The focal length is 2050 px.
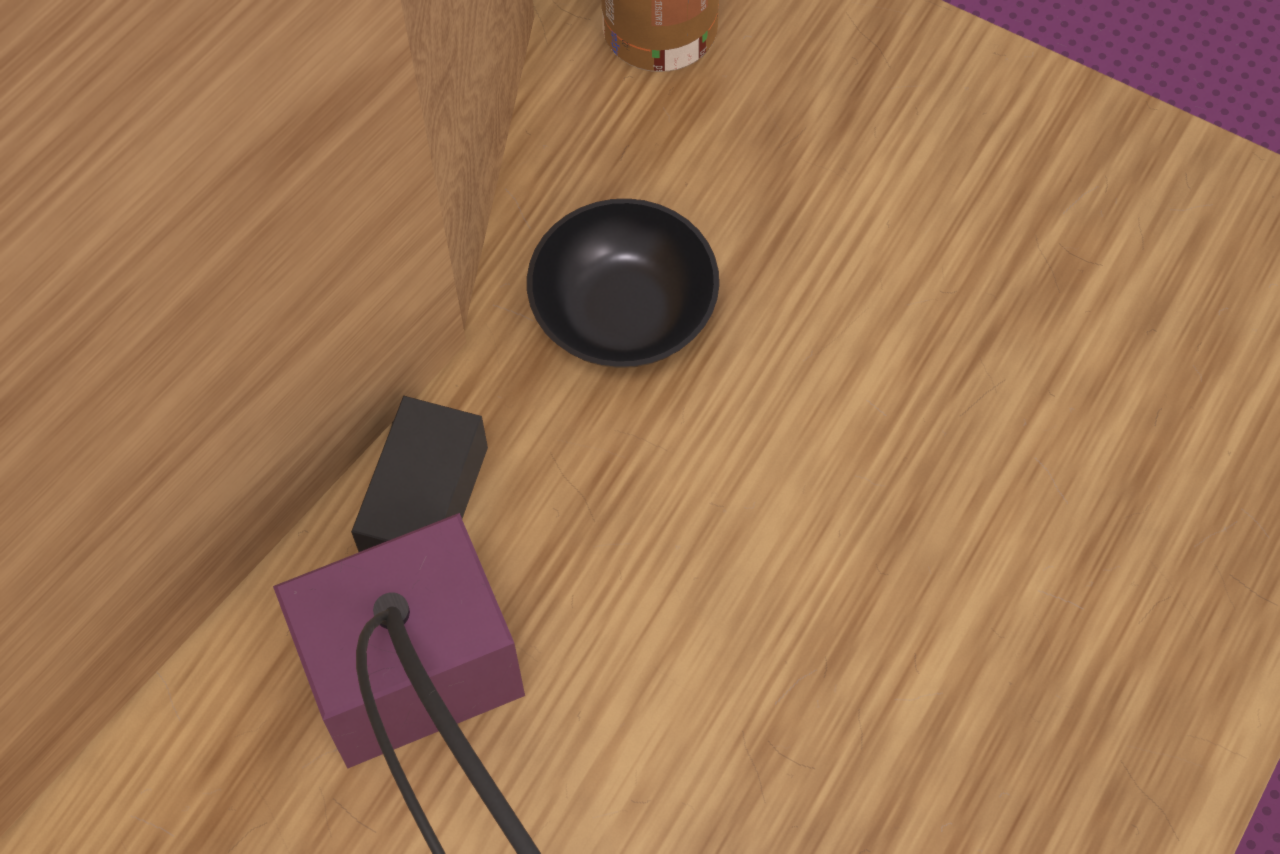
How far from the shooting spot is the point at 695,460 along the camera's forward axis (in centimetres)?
105.9

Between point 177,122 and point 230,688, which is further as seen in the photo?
point 230,688

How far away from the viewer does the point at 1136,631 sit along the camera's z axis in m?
1.01

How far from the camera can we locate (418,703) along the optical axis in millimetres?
951

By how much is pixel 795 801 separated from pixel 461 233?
12.99 inches

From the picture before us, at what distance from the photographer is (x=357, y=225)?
0.91m

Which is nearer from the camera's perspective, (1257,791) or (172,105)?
(172,105)

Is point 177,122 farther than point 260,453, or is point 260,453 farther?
point 260,453

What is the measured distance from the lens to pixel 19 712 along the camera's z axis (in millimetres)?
916

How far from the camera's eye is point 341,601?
37.07 inches

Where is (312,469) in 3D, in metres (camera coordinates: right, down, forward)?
(-0.163, 0.021, 1.020)

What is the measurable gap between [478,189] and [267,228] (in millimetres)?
249

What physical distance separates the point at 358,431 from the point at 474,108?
0.17 m

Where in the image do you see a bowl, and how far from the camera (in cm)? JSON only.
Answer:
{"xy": [622, 282], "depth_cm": 110.0}

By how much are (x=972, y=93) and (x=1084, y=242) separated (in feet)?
0.36

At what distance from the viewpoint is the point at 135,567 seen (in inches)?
36.41

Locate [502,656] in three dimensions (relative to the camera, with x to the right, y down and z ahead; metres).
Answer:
(-0.063, 0.105, 0.943)

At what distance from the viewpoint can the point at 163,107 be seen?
73.1cm
